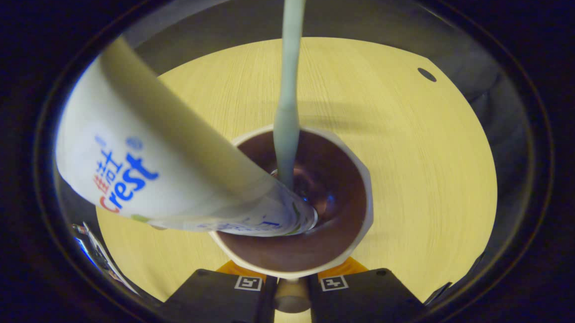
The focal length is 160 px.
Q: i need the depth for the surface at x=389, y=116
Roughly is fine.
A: about 17 centimeters
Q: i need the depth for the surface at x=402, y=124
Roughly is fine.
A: about 17 centimeters
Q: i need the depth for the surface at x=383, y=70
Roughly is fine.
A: about 20 centimeters
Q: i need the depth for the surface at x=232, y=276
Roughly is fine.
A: about 5 centimeters
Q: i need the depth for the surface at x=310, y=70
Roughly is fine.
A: about 20 centimeters
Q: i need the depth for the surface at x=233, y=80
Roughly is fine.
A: about 21 centimeters
